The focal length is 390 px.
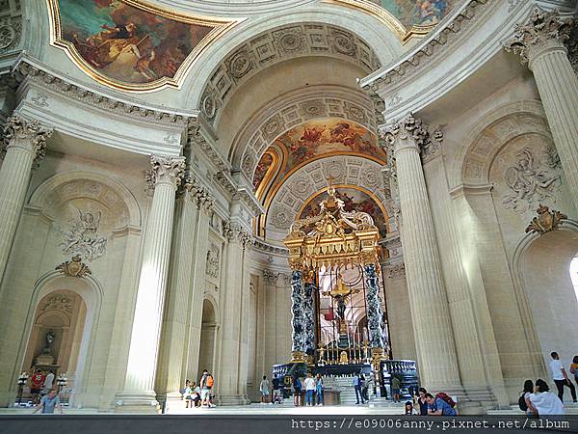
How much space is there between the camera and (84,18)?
11789mm

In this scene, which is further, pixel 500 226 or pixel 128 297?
pixel 128 297

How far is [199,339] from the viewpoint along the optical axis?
1195 centimetres

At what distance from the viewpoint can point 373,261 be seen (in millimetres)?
18000

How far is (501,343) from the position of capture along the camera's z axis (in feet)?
26.3

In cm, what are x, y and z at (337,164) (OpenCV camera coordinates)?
(277, -299, 2231)

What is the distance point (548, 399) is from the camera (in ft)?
15.9

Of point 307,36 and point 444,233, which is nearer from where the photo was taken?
point 444,233

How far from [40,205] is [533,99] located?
12.3 m

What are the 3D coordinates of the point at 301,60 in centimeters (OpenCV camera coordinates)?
(47, -611, 1528)

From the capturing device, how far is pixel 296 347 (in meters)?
17.1

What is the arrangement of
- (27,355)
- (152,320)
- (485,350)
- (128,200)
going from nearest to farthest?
(485,350) → (152,320) → (128,200) → (27,355)

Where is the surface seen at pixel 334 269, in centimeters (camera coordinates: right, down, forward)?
(255, 292, 2180)

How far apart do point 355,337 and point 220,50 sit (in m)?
14.8

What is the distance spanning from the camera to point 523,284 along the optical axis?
8.37 metres

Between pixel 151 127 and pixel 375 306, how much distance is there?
39.5 feet

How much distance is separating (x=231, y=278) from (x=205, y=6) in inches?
382

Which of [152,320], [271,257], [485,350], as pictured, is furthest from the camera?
[271,257]

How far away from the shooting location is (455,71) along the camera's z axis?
899 cm

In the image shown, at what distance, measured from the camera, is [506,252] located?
8.73 m

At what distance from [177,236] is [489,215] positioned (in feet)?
27.3

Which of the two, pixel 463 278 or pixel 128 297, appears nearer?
pixel 463 278

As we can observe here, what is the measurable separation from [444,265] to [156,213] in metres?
7.52
